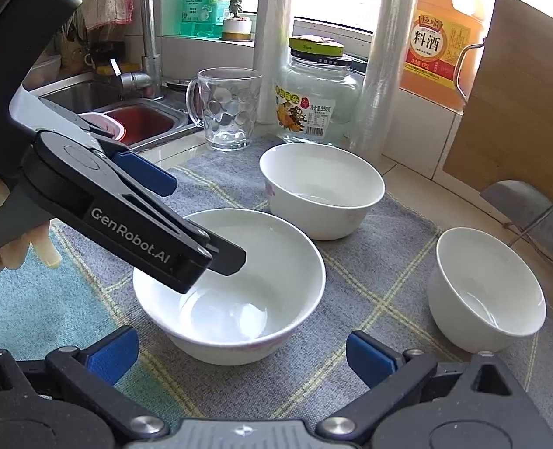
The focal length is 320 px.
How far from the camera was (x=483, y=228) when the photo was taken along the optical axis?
36.1 centimetres

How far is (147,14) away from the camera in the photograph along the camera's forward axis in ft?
1.550

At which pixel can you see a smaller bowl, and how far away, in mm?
(486,283), 246 mm

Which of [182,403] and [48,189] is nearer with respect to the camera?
[48,189]

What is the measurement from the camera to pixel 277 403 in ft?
0.561

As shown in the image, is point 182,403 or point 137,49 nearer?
point 182,403

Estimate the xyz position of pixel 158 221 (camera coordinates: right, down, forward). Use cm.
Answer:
(-4.5, -0.1, 11.8)

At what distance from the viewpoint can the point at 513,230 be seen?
1.206ft

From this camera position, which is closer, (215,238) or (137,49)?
(215,238)

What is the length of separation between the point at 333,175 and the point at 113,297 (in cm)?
23.3

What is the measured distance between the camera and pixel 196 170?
35.2 cm

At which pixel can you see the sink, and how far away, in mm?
[136, 116], 535 mm

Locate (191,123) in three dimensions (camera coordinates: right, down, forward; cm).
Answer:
(-13.1, -16.2, 48.4)

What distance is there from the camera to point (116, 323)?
186mm

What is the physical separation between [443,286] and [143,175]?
0.229 meters

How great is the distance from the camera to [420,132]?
419mm

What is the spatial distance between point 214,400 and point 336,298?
0.118 metres

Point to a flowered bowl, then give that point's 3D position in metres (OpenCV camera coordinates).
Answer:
(321, 189), at (0.047, -0.037, 0.331)

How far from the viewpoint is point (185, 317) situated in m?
0.204

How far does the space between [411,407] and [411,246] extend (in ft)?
0.877
